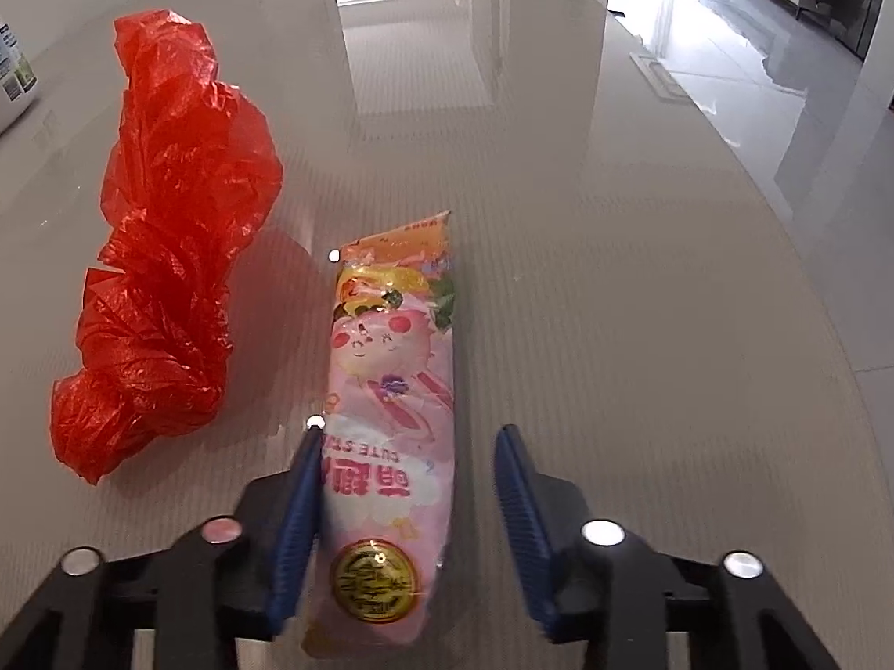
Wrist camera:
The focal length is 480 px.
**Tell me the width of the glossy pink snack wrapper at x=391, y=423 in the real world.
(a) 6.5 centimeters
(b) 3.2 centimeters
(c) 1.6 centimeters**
b

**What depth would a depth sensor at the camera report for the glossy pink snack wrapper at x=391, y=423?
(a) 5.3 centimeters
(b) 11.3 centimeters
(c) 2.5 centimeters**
b

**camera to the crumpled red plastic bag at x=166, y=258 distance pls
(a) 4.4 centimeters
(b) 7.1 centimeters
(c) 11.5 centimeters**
c

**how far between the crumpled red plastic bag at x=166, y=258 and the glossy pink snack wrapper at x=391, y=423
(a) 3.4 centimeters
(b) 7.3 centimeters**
b

